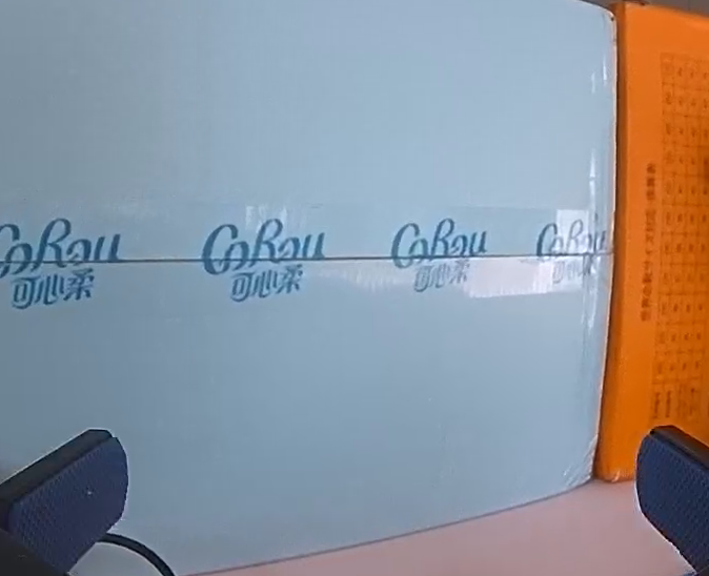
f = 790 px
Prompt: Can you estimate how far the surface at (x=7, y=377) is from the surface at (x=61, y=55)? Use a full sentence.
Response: Between the surface at (x=61, y=55) and the surface at (x=7, y=377), the distance is 12.0 centimeters.

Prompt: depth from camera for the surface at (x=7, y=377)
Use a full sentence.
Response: The distance from the camera to the surface at (x=7, y=377) is 26.8 centimeters.

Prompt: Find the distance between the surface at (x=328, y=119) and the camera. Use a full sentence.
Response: The surface at (x=328, y=119) sits 32.4 centimeters from the camera.

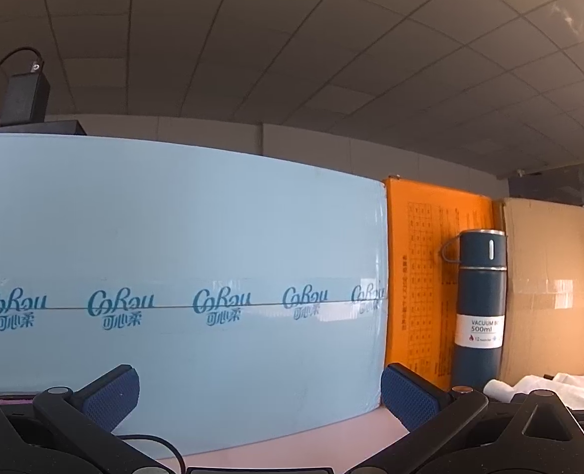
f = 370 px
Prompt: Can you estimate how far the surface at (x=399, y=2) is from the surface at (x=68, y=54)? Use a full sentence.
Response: Between the surface at (x=68, y=54) and the surface at (x=399, y=2), the distance is 249.2 centimeters.

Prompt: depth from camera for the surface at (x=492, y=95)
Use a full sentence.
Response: The distance from the camera to the surface at (x=492, y=95) is 311.1 centimeters.

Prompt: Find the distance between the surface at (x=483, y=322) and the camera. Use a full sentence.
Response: The surface at (x=483, y=322) sits 40.1 centimeters from the camera.

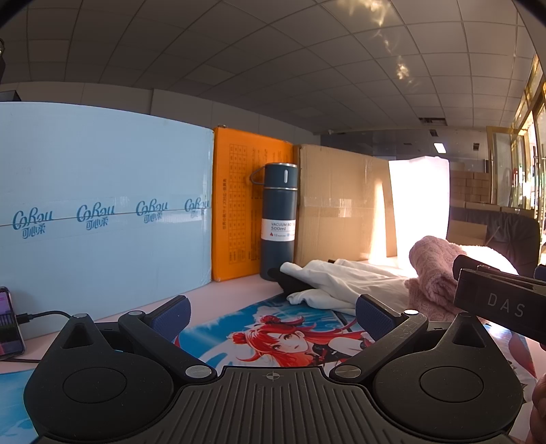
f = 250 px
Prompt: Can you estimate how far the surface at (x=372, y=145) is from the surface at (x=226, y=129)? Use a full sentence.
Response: Between the surface at (x=226, y=129) and the surface at (x=372, y=145), the distance is 575.5 centimeters.

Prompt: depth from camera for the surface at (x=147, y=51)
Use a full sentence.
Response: The distance from the camera to the surface at (x=147, y=51) is 213.6 centimeters.

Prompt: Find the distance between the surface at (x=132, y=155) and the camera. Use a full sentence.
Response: The surface at (x=132, y=155) sits 28.9 centimeters from the camera.

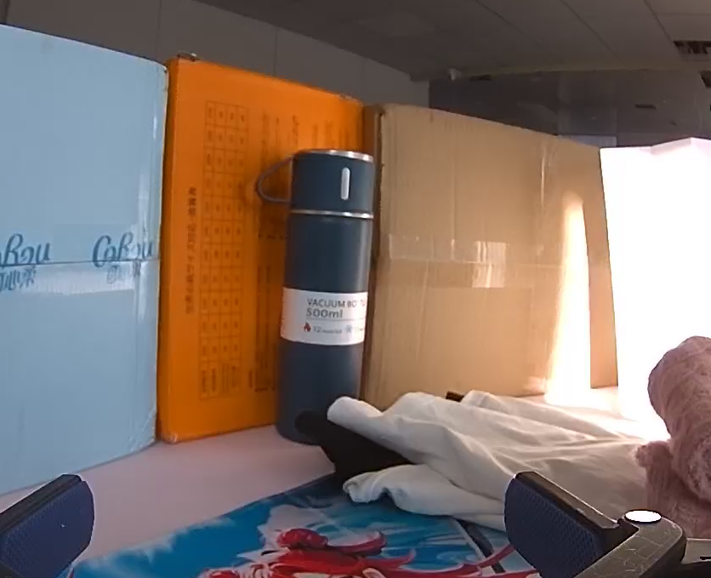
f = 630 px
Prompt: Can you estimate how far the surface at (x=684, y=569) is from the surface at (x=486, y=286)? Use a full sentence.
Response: Between the surface at (x=486, y=286) and the surface at (x=684, y=569), the distance is 53.3 centimeters.

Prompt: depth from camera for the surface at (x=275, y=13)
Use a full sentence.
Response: The distance from the camera to the surface at (x=275, y=13) is 456.8 centimeters.

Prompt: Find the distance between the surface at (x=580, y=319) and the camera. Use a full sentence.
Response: The surface at (x=580, y=319) sits 67.4 centimeters from the camera.

